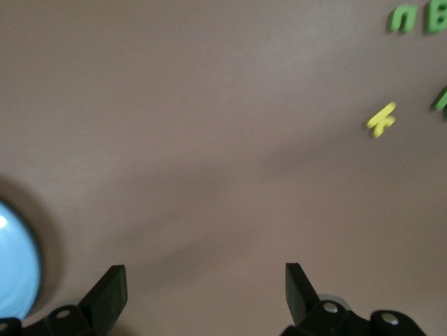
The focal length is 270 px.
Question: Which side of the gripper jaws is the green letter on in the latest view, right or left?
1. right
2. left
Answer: 1

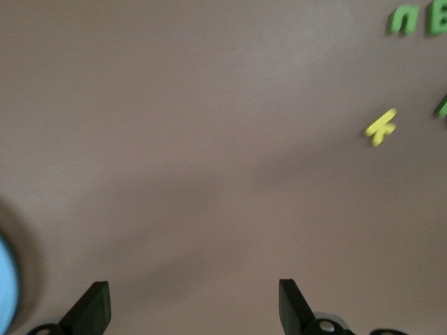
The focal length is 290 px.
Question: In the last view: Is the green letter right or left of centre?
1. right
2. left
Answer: 1

